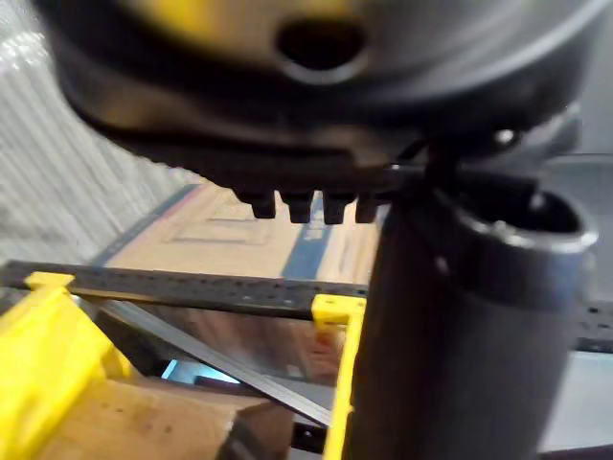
[request] Compare the spot at (x=384, y=294) with the spot at (x=79, y=225): which one is closer to the camera? Answer in JSON.
[reply] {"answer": "spot at (x=384, y=294)"}
[request] I wonder if the spot at (x=11, y=118) is further away from the camera than the spot at (x=519, y=353). Answer in JSON.
[reply] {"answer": true}
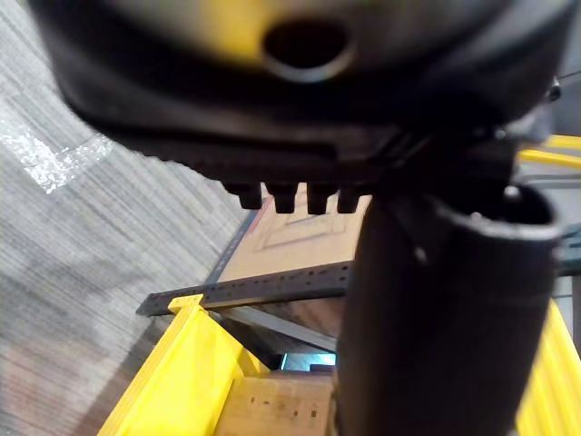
[request] Compare the spot at (x=31, y=336) with the spot at (x=83, y=298): which one is closer to the camera? Answer in JSON.
[reply] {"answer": "spot at (x=31, y=336)"}
[request] I wonder if the spot at (x=27, y=224) is further away from the camera than the spot at (x=94, y=216). Answer in JSON.
[reply] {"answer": false}
